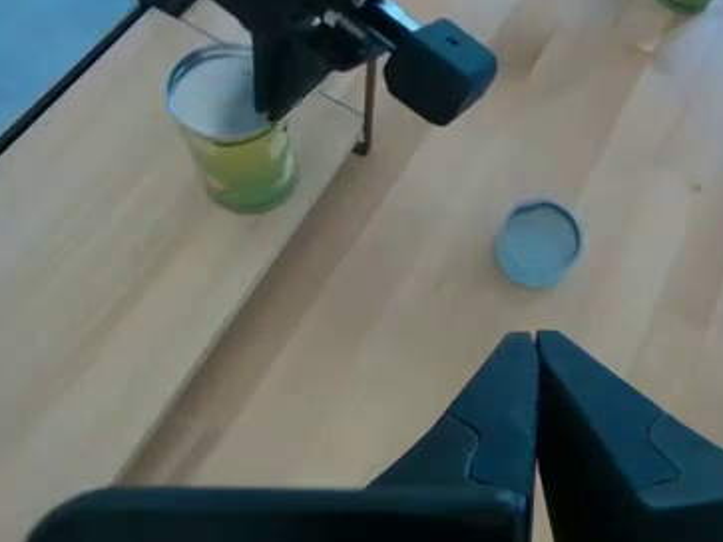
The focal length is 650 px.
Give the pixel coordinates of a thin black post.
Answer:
[363,100]

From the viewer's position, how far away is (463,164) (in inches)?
21.38

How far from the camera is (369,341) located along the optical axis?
488mm

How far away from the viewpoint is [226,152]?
1.306 ft

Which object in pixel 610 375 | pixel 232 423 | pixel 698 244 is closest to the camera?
pixel 610 375

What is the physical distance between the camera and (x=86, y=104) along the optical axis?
504 millimetres

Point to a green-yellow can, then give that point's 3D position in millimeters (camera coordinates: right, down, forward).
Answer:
[236, 138], at (-71, -77, 388)

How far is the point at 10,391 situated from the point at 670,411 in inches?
17.68

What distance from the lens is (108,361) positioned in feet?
1.43

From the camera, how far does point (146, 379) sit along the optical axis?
1.420 ft

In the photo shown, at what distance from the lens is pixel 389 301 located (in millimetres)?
499

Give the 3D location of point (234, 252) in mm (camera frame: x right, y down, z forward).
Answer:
(-85, -13, 465)

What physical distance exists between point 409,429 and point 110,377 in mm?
197

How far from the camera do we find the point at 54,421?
1.389 feet

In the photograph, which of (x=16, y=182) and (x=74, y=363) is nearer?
(x=74, y=363)

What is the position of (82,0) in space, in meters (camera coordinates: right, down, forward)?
(-0.668, -0.658, 1.665)

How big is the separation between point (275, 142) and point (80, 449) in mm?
218

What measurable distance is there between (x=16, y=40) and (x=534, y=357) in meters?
1.81
